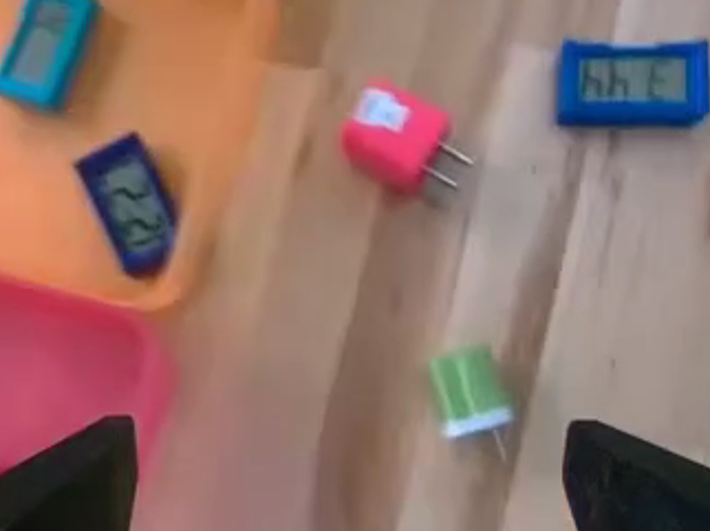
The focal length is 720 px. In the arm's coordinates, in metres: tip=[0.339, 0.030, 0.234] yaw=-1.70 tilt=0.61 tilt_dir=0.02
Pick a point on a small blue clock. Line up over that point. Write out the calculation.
Small blue clock: at (629, 87)
Where the gripper would land: (359, 502)
Gap right in the image: about 0.126 m
Gap up in the image: about 0.179 m
Image right, in the arm's axes = (cos(yaw), sin(yaw)) = (cos(-1.70), sin(-1.70)) = (-0.129, -0.992)
Image up, in the arm's axes = (-sin(yaw), cos(yaw)) = (0.992, -0.129)
Move = gap right * image right + gap up * image up = 0.126 * (-0.129, -0.992) + 0.179 * (0.992, -0.129) = (0.161, -0.148) m
Goal = tip + move = (0.339, 0.030) + (0.161, -0.148) = (0.500, -0.118) m
Distance to move = sqrt(0.161^2 + (-0.148)^2) = 0.219 m
Lined up before moving (within 0.02 m)? 0.219 >= 0.02, so no
